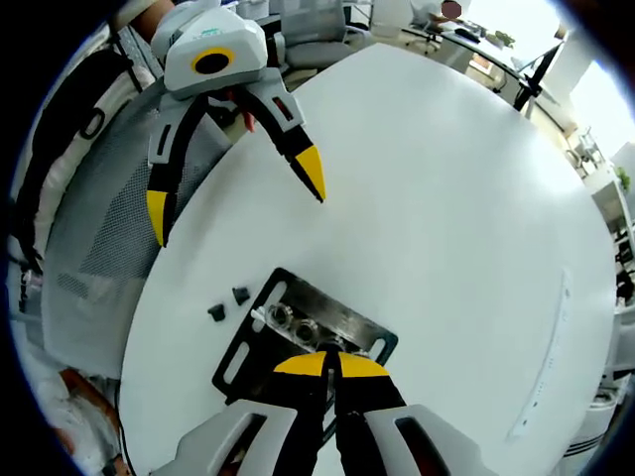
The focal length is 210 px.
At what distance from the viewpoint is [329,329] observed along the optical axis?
0.150 metres

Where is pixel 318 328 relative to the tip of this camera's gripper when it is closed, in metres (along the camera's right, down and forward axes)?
(-0.010, -0.004, 0.025)

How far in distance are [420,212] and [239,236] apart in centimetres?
20.5

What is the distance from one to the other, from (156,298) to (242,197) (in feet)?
0.582

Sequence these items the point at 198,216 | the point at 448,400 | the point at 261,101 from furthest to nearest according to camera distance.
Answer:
the point at 198,216, the point at 448,400, the point at 261,101

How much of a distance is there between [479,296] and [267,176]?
0.292m

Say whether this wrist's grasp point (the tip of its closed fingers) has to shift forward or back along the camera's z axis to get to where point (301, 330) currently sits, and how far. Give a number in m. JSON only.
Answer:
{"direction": "forward", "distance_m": 0.022}

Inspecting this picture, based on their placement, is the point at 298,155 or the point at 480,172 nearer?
the point at 298,155

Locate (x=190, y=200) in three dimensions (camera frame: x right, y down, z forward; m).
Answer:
(-0.183, -0.068, 0.236)

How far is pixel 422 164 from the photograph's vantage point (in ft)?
0.787

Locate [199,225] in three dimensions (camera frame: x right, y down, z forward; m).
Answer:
(-0.157, -0.032, 0.225)

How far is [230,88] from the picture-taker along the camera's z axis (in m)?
0.121

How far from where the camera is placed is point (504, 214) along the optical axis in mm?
220

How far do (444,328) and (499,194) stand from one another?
0.714ft

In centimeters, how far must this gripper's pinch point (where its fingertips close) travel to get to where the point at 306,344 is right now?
2.7

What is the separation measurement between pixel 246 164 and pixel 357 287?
0.206m

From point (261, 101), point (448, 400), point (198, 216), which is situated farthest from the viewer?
point (198, 216)

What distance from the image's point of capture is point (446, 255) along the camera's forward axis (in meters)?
0.208

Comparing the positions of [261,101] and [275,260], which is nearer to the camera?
[261,101]

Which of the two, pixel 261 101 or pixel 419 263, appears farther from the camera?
pixel 419 263

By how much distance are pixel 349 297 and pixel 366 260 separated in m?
0.041

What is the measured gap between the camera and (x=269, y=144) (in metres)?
0.253

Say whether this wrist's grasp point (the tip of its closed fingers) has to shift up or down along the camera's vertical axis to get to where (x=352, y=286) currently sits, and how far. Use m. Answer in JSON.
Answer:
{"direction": "up", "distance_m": 0.028}

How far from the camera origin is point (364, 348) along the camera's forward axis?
0.480ft

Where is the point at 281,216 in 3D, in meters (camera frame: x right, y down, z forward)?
(-0.050, -0.038, 0.224)

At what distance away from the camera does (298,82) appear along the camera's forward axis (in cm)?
131.3

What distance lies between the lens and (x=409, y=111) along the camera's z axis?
0.887 feet
